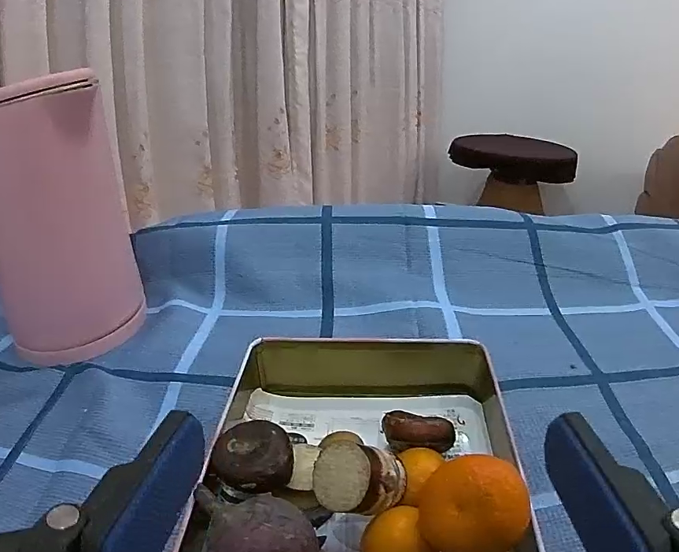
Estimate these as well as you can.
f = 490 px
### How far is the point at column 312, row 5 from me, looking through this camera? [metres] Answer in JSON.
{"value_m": 1.482}

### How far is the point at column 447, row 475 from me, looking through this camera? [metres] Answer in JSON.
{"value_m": 0.179}

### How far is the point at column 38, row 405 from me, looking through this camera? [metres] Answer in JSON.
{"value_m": 0.302}

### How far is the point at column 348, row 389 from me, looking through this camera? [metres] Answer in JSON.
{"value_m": 0.319}

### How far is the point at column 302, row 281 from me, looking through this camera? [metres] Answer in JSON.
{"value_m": 0.444}

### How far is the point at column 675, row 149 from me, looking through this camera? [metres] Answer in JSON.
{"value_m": 1.405}

